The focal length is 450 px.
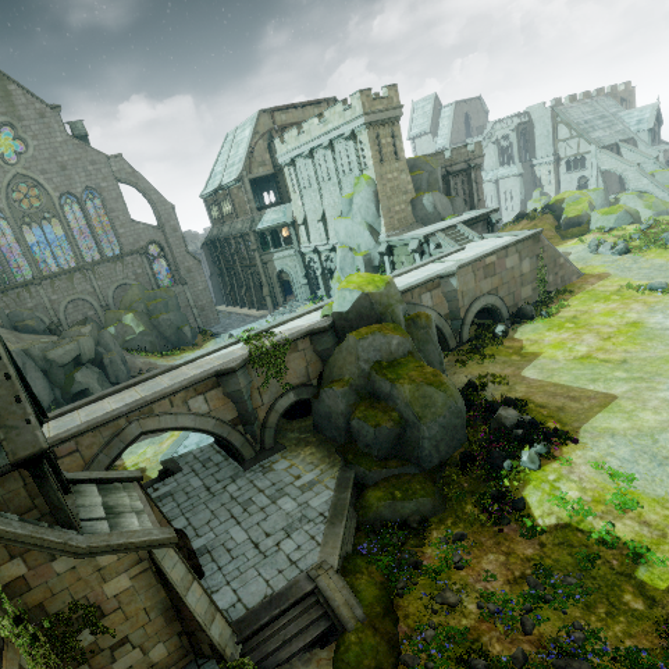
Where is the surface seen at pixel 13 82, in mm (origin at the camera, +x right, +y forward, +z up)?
(-29295, 40430, 22752)

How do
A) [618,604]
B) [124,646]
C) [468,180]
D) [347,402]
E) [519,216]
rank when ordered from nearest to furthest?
[124,646] < [618,604] < [347,402] < [468,180] < [519,216]

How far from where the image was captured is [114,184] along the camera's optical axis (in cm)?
4601

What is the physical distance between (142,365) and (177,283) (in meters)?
13.5

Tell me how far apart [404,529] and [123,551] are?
33.3 feet

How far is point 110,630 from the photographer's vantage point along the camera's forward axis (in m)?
9.79

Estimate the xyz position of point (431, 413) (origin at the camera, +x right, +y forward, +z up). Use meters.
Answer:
(3.74, 17.46, -3.14)

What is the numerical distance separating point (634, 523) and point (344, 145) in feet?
111

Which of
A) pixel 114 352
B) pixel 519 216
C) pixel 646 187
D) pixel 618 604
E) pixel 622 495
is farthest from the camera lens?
pixel 646 187

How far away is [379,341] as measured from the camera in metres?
19.6

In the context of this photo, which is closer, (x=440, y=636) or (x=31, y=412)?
(x=31, y=412)

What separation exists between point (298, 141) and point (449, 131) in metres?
44.3

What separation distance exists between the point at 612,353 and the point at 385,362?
11.7 meters

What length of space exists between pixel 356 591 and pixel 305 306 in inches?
1480

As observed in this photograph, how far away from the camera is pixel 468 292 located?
28478mm

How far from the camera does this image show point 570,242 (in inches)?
1757

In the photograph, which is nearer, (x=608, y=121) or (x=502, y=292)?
(x=502, y=292)

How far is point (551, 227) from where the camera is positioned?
49.7 metres

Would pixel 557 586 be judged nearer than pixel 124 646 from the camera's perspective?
No

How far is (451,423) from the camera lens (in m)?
17.6

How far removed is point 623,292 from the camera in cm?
3063

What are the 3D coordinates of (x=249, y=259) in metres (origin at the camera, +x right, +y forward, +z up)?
(-10.02, 52.17, 8.57)

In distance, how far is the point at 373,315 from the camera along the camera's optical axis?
70.3 ft
